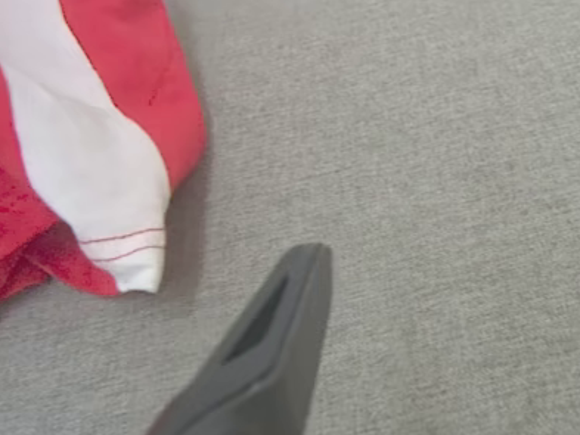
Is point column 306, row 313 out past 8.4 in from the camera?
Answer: No.
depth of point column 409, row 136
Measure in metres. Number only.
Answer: 0.231
